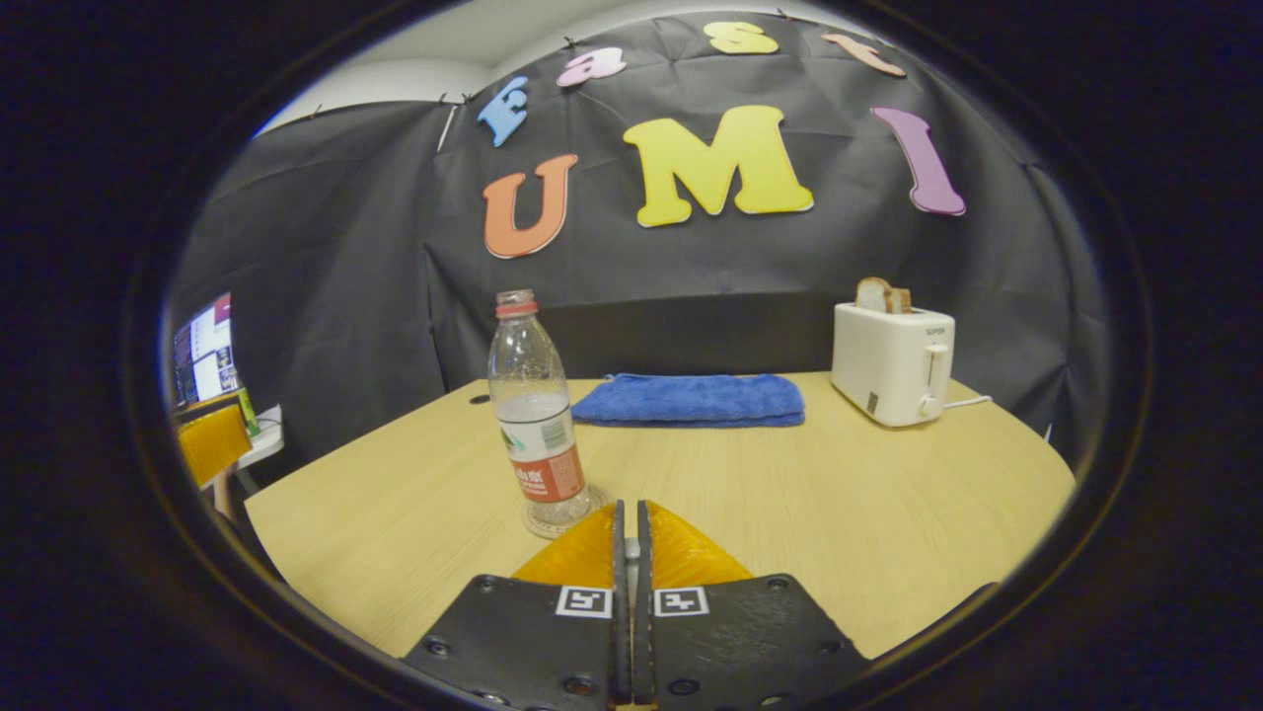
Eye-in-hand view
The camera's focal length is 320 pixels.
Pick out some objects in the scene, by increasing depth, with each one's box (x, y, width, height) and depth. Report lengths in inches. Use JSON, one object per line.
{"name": "clear plastic bottle", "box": [487, 289, 104, 237], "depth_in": 8.1}
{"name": "bread slice", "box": [855, 276, 57, 37], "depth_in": 14.9}
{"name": "yellow letter M", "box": [624, 105, 190, 122], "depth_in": 18.4}
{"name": "blue towel", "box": [572, 374, 233, 54], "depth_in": 19.6}
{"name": "orange letter U", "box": [483, 154, 94, 105], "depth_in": 30.0}

